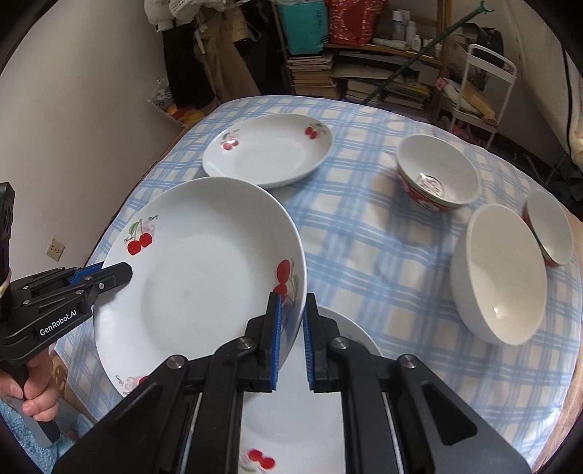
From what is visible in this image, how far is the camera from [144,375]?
0.389 feet

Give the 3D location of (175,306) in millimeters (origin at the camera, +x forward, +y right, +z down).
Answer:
(151, -88, 49)

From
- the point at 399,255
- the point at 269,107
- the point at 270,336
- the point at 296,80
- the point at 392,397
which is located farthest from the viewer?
the point at 296,80

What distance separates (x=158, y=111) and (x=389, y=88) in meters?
1.114

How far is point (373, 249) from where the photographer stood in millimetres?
219

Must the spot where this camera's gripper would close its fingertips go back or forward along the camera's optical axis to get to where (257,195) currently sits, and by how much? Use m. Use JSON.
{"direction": "forward", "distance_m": 0.021}

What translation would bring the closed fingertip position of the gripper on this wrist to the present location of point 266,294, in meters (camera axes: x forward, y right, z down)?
(0.012, -0.017, -0.003)

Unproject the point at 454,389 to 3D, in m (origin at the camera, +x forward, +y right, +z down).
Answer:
(0.140, 0.163, 0.146)

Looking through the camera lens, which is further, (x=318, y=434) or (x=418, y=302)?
(x=418, y=302)

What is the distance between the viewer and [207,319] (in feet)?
0.466

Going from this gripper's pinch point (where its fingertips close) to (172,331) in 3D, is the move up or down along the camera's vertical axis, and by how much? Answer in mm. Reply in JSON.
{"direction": "down", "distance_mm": 30}

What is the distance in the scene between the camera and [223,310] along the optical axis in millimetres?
143

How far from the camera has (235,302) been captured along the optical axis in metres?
0.145

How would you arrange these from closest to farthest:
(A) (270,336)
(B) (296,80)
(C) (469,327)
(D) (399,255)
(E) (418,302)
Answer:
(A) (270,336) → (C) (469,327) → (E) (418,302) → (D) (399,255) → (B) (296,80)

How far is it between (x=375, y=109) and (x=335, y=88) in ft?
2.057

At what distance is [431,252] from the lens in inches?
8.21

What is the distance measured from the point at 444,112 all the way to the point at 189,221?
118.0 cm

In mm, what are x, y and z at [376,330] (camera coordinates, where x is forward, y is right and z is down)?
(188, 81, 82)

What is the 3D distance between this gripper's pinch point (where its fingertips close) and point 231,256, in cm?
6.1

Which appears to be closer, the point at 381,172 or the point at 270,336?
the point at 270,336

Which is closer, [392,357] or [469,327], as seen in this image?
[469,327]

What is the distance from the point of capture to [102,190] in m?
0.792

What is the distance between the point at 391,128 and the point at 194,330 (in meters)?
0.377

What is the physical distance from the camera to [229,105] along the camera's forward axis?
1.526ft

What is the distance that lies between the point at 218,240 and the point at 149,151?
3.789 ft

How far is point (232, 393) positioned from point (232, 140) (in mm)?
359

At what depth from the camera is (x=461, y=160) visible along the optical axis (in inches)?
8.37
